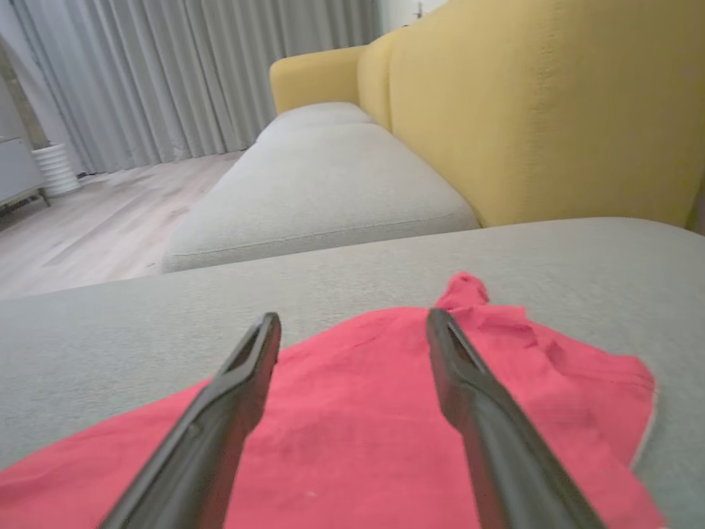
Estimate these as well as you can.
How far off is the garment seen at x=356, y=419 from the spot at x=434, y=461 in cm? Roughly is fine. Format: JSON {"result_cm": 4}
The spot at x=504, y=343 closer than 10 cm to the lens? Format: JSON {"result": false}
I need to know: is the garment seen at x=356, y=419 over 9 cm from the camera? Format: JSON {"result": true}
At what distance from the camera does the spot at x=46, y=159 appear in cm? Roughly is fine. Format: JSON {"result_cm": 275}
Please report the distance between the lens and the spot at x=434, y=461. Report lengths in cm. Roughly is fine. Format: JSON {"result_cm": 16}
